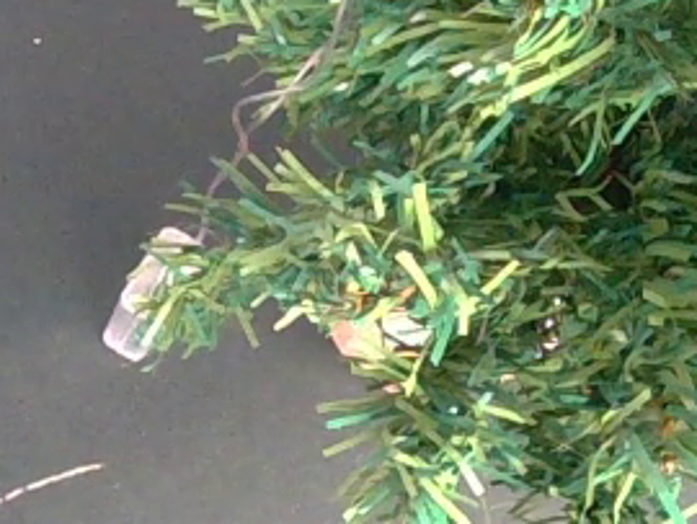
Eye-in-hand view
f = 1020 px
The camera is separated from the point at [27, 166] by 40.9 centimeters.
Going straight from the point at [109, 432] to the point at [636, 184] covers 24.4 centimeters.
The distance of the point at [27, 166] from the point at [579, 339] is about 27.6 centimeters.
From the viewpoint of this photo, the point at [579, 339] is 20.4 centimeters away.
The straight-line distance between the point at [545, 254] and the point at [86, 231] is 25.0 centimeters.
